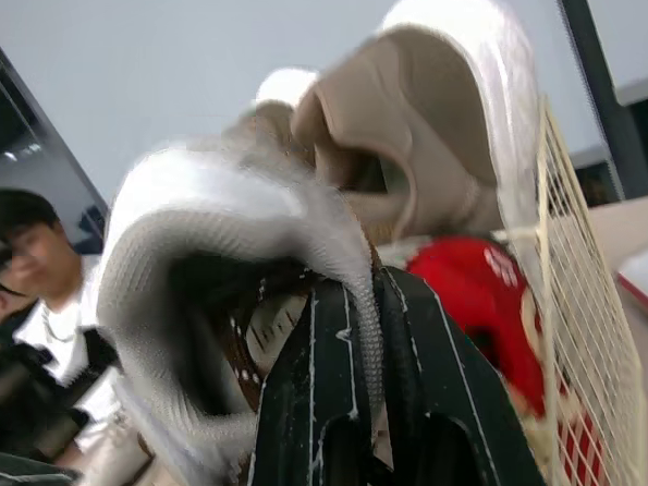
The spot at pixel (332, 294) lies at roughly 3.0 inches from the camera.
The spot at pixel (558, 199) and the spot at pixel (332, 294) are 6.8 inches apart.
The distance from the spot at pixel (598, 129) to the spot at pixel (488, 304) is 28.0 inches.
The camera is separated from the spot at pixel (488, 304) by 6.0 inches.
Between the spot at pixel (387, 116) and the spot at pixel (45, 280), the distance is 39.3 inches.
From where the picture was taken, the spot at pixel (558, 199) is about 8.1 inches away.
